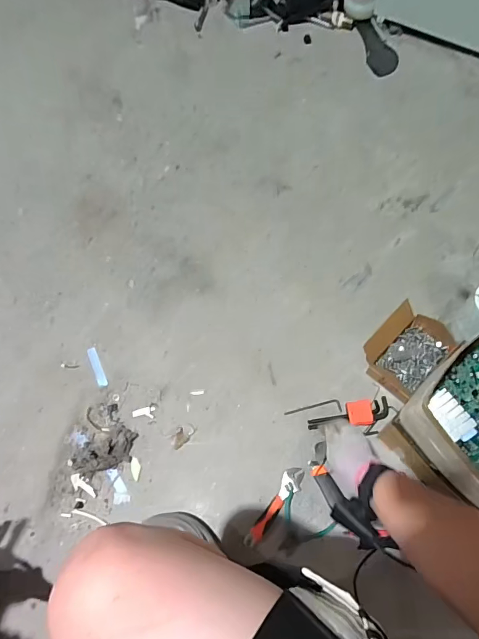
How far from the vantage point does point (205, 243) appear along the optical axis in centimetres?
110.6

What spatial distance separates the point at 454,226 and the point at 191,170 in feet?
2.28

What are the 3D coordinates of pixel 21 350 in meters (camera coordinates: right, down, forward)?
(-0.493, 0.084, 1.020)

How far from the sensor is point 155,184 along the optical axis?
119.9cm

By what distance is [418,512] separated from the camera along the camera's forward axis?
0.44 meters

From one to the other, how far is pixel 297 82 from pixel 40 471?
1198mm

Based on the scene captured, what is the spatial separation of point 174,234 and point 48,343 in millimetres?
401

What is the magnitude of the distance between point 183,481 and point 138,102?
1.05 meters

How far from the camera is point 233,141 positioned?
1.23 m

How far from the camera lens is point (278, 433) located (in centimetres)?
90.0

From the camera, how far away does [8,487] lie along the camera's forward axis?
0.89 m

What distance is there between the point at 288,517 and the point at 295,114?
1047mm

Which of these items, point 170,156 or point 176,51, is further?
point 176,51

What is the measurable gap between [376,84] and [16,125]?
3.304ft

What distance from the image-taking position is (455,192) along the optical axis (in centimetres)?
109.2

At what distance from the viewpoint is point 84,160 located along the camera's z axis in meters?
1.26

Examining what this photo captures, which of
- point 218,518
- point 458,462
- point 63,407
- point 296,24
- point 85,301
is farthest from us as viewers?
point 296,24

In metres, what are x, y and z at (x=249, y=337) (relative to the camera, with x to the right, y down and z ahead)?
(0.026, 0.051, 0.987)

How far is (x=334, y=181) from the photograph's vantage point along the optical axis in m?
1.14

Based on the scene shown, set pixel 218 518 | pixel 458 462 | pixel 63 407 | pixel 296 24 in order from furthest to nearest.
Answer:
pixel 296 24, pixel 63 407, pixel 218 518, pixel 458 462

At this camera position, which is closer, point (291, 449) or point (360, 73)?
point (291, 449)

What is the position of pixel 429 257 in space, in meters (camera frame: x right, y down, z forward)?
(0.468, -0.144, 1.026)

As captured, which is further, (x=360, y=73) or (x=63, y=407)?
(x=360, y=73)
